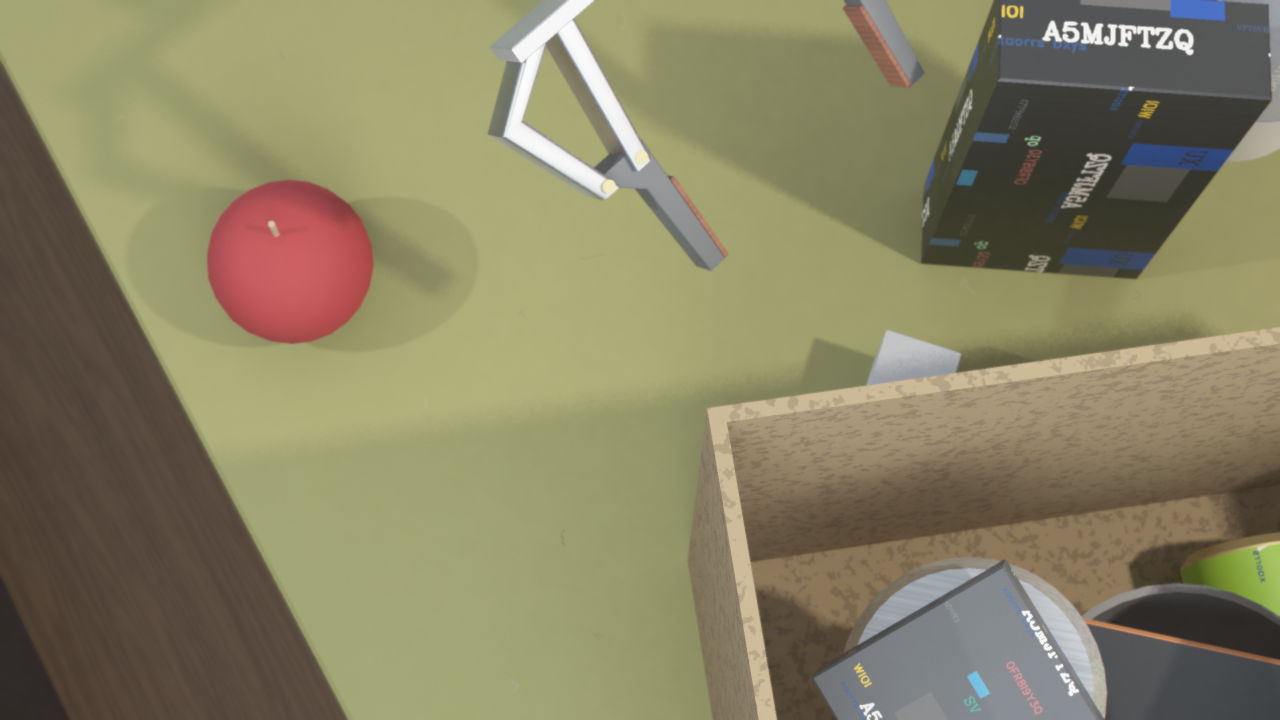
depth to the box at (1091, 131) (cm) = 63.3
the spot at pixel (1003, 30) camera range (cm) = 60.8
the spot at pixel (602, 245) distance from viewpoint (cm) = 77.0
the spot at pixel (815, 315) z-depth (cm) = 76.0
